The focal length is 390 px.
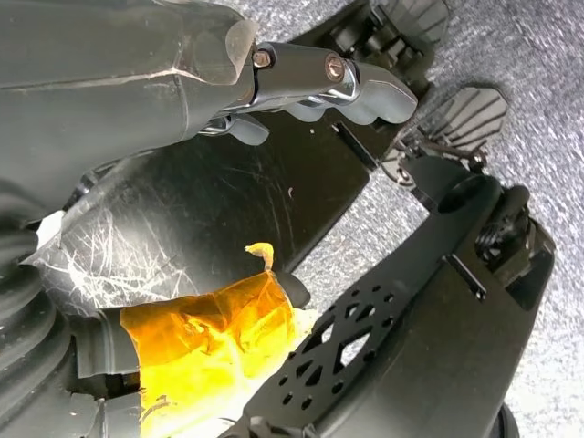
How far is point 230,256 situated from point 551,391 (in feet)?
3.476

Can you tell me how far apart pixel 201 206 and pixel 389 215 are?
65.6cm

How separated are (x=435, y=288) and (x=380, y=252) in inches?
24.79

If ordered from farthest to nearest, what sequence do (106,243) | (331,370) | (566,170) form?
1. (566,170)
2. (331,370)
3. (106,243)

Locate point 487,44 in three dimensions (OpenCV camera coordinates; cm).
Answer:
(28.6, -25.5, 55.7)

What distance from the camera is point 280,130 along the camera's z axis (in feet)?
0.697

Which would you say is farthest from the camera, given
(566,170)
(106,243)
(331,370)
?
(566,170)

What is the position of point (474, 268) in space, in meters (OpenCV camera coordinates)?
(0.125, 0.034, 0.263)

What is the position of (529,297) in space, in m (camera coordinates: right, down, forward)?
(0.179, 0.059, 0.285)

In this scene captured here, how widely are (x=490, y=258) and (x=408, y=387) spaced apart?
0.124 m

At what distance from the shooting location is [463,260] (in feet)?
0.856

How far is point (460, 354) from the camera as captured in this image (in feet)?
0.797

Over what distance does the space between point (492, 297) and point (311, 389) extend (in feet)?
0.452

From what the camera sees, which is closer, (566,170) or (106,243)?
(106,243)

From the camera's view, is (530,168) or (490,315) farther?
(530,168)

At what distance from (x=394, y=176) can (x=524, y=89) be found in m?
0.249

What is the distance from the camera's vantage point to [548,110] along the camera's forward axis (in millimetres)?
574

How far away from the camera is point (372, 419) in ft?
0.723

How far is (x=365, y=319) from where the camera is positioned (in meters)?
0.270

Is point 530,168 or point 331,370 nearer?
point 331,370

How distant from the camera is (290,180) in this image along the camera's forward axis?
0.689 feet

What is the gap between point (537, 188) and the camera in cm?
64.8

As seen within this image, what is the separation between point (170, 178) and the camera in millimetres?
190
